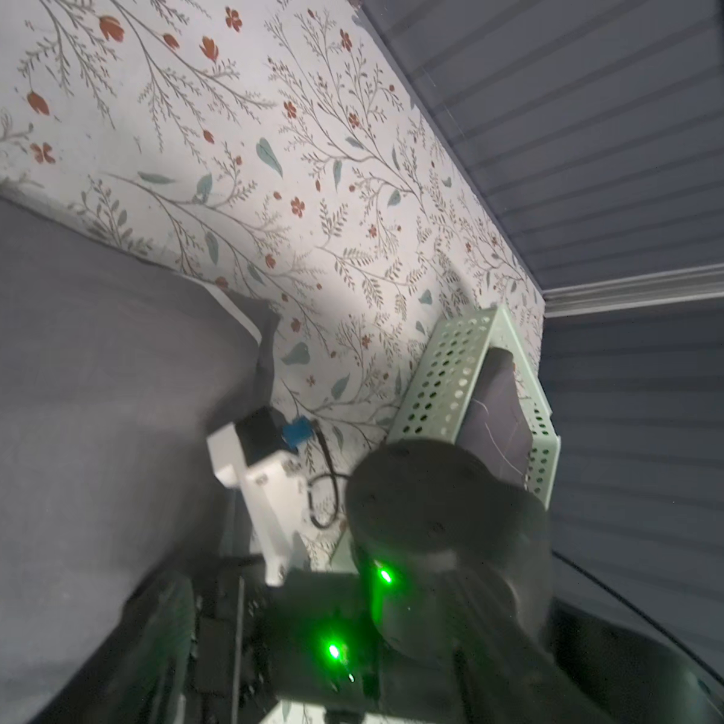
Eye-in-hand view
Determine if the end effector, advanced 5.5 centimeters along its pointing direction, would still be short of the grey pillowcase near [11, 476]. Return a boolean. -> true
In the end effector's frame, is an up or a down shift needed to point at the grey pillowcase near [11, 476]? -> down
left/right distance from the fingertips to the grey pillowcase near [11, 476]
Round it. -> left 16 centimeters
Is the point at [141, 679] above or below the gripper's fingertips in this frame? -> below
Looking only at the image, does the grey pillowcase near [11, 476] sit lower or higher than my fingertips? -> higher
